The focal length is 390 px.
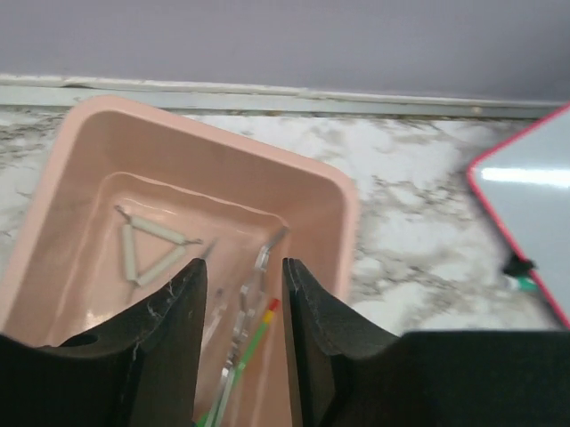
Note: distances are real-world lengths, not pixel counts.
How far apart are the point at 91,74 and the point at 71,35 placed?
0.059 meters

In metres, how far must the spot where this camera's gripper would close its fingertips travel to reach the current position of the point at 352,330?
0.074

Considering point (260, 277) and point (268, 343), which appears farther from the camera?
point (260, 277)

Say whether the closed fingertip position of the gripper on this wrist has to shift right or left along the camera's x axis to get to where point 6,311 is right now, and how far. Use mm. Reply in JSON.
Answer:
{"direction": "left", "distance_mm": 137}

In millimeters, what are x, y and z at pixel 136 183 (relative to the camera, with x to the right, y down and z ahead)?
(-138, -28, 353)

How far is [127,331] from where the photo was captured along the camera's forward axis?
0.076 m

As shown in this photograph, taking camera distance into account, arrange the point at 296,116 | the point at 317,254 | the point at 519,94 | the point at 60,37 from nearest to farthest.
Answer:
the point at 317,254
the point at 60,37
the point at 296,116
the point at 519,94

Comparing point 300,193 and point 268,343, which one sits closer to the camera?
point 300,193

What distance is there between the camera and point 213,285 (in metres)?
0.382

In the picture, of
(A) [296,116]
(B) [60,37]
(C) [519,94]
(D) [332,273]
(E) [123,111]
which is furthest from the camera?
(C) [519,94]

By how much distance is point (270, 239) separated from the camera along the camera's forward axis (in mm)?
403

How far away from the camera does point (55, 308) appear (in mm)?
286

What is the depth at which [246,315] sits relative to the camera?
0.385 m

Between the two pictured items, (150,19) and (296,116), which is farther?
(296,116)

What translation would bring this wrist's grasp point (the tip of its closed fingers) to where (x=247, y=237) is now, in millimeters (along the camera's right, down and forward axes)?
(-25, 4, 258)

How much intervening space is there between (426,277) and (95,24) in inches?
17.51

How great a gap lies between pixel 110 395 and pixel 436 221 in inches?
20.04

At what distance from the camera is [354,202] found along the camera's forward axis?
29.7 centimetres

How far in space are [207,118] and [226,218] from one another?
4.71 inches

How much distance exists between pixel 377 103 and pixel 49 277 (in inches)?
17.06

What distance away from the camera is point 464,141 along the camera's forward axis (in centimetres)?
56.1

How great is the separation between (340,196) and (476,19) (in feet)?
0.886

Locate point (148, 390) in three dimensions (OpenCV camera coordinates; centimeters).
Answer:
(-2.3, 3.0, 6.4)

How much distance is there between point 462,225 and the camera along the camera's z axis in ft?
1.716

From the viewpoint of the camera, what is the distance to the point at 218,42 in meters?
0.378

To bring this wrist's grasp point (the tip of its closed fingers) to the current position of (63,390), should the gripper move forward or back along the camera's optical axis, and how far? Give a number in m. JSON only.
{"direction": "back", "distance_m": 0.106}

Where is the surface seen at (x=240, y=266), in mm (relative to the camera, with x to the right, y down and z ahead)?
(-46, 55, 396)
